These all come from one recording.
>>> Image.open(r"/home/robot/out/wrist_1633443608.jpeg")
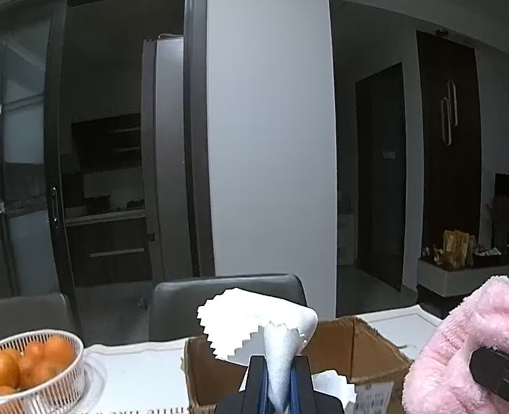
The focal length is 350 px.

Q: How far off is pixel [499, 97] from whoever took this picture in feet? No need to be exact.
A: Roughly 8 ft.
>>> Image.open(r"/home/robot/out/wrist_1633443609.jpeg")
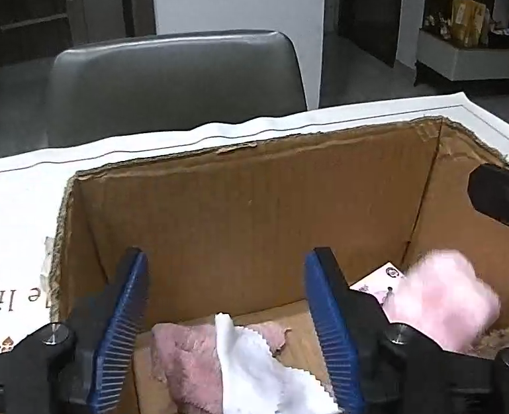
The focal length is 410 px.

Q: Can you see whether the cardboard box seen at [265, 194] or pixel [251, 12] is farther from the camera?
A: Pixel [251, 12].
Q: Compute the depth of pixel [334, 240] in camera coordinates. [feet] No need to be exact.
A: Roughly 1 ft.
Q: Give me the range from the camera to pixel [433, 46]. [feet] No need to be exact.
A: Roughly 7 ft.
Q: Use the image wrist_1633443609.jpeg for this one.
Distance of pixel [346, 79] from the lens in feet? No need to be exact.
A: Roughly 8 ft.
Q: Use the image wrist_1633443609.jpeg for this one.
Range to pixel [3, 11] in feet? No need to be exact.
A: Roughly 8 ft.
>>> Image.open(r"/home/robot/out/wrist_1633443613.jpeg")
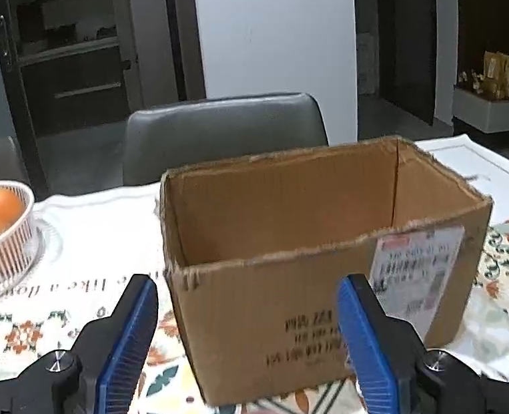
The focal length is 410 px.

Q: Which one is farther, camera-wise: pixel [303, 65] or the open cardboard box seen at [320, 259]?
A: Pixel [303, 65].
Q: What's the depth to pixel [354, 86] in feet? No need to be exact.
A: Roughly 5 ft.
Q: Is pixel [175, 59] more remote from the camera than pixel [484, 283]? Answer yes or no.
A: Yes.
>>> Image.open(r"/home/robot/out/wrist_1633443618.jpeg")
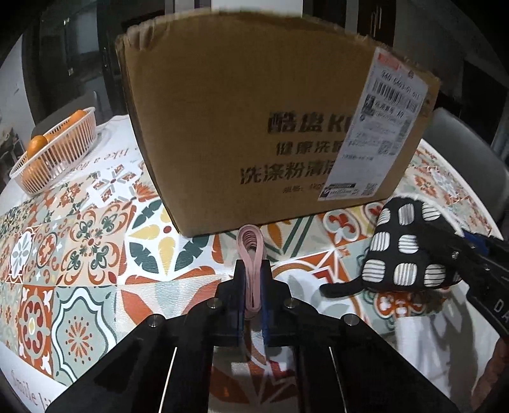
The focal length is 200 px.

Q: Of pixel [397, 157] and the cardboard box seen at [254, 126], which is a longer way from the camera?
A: Pixel [397, 157].
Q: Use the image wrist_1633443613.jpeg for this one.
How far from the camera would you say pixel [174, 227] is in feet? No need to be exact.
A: Roughly 1 ft.
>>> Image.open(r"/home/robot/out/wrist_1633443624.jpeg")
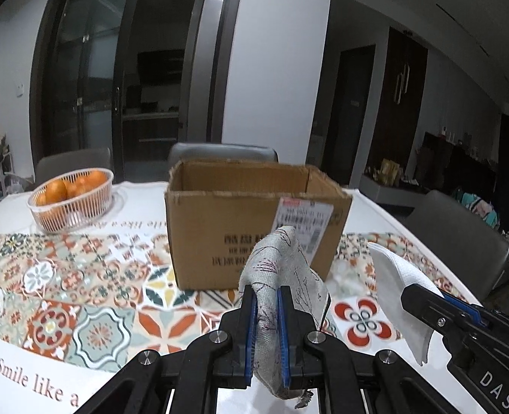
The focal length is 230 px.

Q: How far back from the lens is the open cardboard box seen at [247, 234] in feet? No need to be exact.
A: Roughly 1 ft.
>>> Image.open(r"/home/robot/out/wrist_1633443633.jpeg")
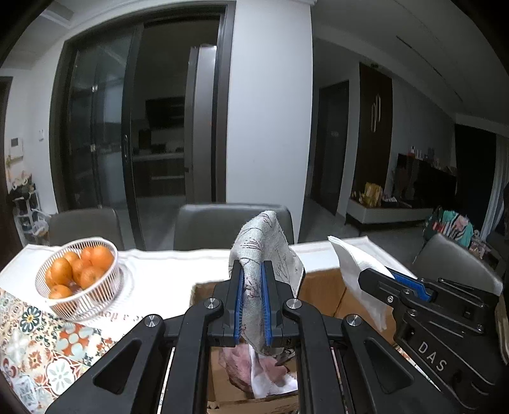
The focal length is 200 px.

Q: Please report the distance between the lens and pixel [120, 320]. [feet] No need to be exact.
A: Roughly 1 ft.
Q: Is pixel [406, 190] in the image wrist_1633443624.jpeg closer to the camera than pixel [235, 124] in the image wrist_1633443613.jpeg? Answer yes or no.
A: No.
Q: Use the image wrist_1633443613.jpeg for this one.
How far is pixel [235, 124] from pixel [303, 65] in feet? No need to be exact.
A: Roughly 3 ft.
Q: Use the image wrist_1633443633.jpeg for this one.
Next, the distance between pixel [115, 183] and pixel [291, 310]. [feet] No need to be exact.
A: Roughly 5 ft.
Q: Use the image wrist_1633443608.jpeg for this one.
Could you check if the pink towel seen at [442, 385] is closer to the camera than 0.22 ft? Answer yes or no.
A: No.
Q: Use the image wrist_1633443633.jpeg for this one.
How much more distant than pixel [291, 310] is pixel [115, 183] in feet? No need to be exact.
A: Roughly 4 ft.
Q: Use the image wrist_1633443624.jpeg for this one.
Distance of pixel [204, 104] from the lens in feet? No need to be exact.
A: Roughly 5 ft.
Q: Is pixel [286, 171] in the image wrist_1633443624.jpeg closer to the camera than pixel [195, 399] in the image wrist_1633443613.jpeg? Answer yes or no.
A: No.
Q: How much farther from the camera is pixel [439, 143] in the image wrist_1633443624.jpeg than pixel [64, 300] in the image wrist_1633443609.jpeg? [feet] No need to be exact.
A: 7 ft.
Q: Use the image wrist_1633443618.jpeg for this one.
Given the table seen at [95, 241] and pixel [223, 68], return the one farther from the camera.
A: The table seen at [95, 241].
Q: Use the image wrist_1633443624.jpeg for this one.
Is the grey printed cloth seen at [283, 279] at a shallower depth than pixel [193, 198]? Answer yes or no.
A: Yes.
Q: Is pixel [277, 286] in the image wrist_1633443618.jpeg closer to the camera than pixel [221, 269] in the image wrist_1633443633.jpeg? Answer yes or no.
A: Yes.
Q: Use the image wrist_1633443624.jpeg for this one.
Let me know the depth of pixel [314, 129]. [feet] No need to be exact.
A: Roughly 12 ft.
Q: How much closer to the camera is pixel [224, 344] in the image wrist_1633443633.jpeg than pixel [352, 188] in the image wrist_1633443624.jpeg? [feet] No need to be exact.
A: 9 ft.
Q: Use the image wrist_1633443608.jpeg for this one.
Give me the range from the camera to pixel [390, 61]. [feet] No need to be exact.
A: Roughly 9 ft.
